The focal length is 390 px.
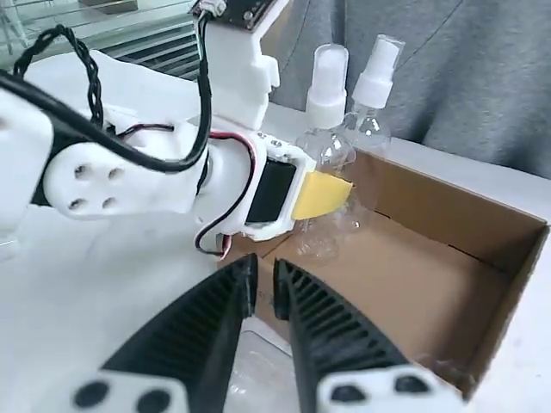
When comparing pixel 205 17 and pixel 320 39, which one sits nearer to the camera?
pixel 205 17

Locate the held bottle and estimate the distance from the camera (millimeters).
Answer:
(325, 95), 211 millimeters

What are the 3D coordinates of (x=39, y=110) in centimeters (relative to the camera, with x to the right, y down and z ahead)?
(-6.2, -2.5, 9.9)

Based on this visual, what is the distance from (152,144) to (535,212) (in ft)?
1.136

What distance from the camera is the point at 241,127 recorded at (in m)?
0.164

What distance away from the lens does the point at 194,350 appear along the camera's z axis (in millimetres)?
90

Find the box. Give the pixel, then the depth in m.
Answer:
[413, 275], 0.285 m

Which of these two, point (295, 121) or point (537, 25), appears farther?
point (295, 121)

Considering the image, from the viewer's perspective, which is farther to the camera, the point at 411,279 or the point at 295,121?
the point at 295,121

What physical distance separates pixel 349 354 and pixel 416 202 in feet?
0.776

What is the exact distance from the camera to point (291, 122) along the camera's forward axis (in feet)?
1.505

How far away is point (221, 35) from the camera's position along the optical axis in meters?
0.147

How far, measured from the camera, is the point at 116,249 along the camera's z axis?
29.6cm

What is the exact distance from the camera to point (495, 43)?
13.71 inches

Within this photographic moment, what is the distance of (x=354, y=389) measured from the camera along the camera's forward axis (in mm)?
75

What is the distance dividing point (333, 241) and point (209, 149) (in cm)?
16.4

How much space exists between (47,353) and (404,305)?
22.5 centimetres

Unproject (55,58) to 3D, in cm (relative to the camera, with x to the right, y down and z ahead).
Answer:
(-34.7, -22.8, 59.4)

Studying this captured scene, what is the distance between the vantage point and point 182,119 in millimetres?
454
